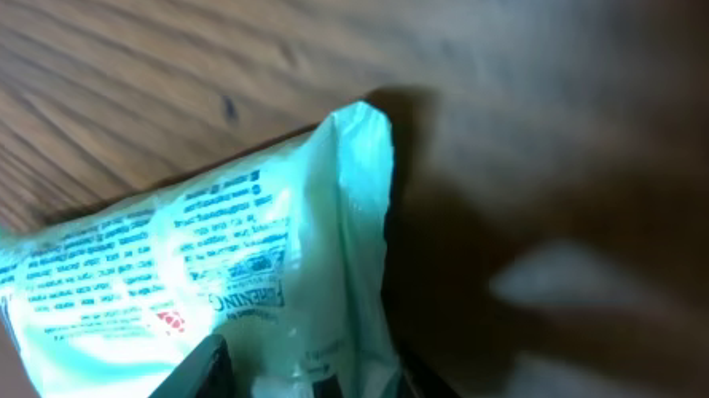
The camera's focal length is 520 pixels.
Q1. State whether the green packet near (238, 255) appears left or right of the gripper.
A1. left

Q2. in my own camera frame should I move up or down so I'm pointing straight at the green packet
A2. Looks like up.

